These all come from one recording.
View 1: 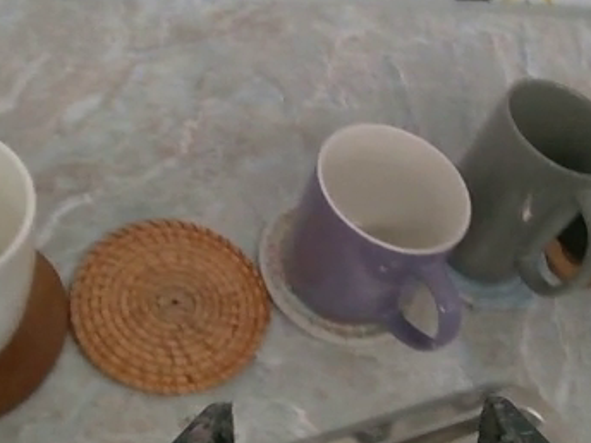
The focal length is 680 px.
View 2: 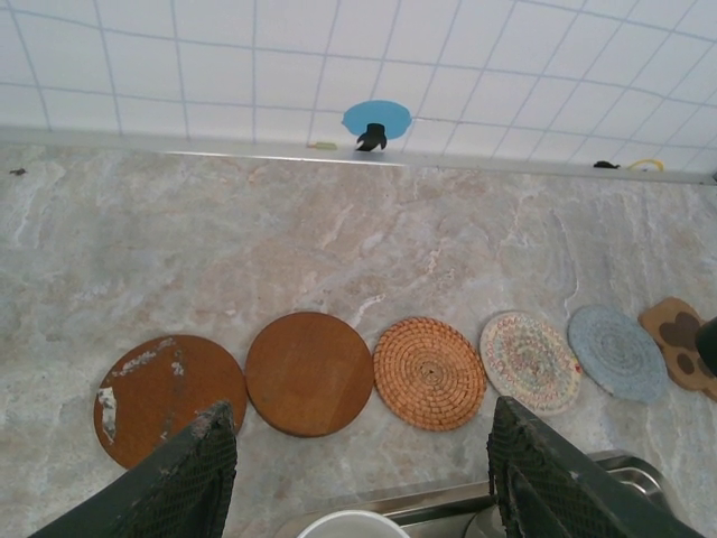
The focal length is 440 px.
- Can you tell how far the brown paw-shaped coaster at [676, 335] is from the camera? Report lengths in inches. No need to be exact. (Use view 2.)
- Close to 19 inches.
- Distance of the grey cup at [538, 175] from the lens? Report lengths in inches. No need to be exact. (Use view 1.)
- I'd estimate 14 inches.
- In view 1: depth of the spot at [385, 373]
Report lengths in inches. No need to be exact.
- The camera is 15 inches from the spot at [385, 373].
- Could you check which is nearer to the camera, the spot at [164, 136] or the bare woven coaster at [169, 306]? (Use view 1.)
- The bare woven coaster at [169, 306] is closest.
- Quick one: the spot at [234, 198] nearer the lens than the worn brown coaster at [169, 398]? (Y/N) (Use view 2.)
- N
